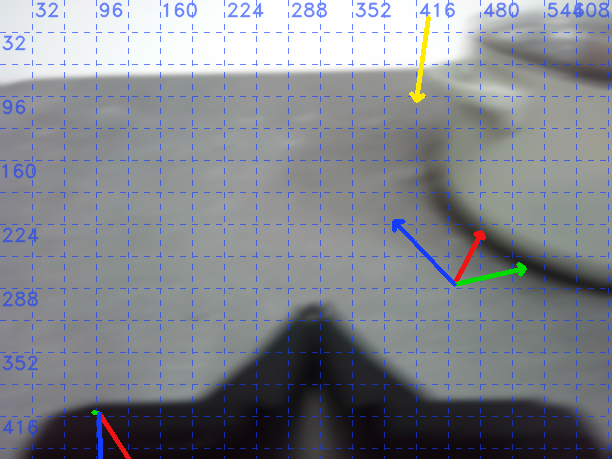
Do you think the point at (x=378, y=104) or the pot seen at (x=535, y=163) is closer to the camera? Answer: the pot seen at (x=535, y=163)
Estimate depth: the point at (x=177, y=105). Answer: about 577 millimeters
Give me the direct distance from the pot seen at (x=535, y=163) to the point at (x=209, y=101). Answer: about 447 millimeters
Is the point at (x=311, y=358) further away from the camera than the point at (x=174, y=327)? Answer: no
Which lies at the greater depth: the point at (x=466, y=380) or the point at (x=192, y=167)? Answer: the point at (x=192, y=167)
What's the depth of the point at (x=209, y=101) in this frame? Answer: about 592 millimeters
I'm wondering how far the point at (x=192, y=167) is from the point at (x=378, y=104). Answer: about 279 millimeters
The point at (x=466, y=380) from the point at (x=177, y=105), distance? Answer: about 495 millimeters
